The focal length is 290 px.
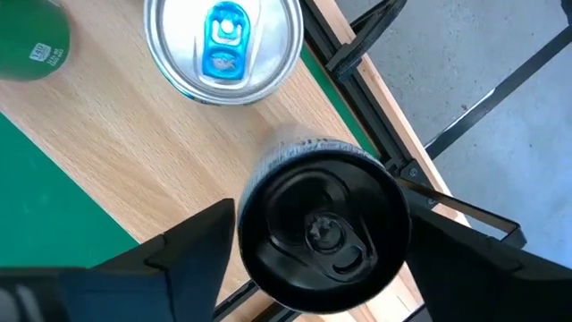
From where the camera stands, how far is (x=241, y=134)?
233 mm

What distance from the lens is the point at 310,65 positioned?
0.858ft

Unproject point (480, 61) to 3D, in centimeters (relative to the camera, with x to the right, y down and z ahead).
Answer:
(74.5, -39.6, 111.7)

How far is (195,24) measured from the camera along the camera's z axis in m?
0.09

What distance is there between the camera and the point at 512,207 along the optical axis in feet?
4.15

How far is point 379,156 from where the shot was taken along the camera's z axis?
0.29 metres

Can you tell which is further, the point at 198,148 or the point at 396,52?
the point at 396,52

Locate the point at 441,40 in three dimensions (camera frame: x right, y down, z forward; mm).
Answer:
(566, -455, 1070)

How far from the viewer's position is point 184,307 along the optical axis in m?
0.07

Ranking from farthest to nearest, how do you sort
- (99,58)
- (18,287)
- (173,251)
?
(99,58) → (173,251) → (18,287)

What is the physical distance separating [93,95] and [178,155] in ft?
0.24

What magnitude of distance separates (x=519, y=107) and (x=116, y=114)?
4.825 feet

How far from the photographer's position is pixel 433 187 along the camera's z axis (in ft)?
0.99

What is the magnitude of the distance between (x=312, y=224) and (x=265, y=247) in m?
0.02

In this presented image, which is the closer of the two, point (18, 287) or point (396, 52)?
point (18, 287)

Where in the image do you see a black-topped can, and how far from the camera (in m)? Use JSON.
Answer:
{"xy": [322, 228], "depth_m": 0.085}

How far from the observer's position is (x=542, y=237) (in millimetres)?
1331

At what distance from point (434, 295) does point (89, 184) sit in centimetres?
23.7
